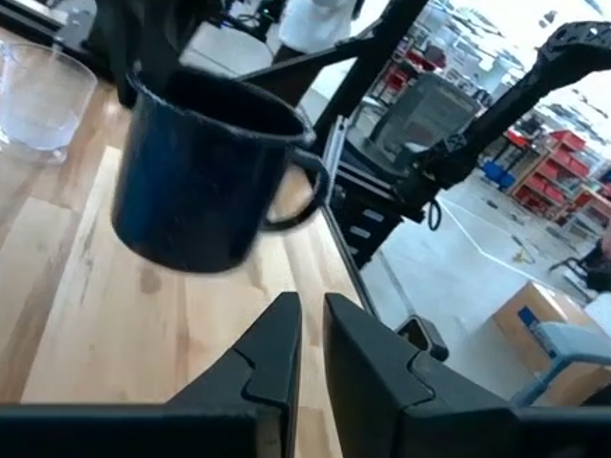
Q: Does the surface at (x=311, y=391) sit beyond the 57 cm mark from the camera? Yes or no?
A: no
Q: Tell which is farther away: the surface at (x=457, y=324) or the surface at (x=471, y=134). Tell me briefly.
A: Farther: the surface at (x=457, y=324)
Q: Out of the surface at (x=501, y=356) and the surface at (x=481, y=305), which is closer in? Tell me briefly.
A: The surface at (x=501, y=356).
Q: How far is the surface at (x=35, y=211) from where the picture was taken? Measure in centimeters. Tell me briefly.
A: Estimated at 35 cm.
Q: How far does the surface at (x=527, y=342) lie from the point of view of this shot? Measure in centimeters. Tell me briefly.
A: Depth: 259 cm.
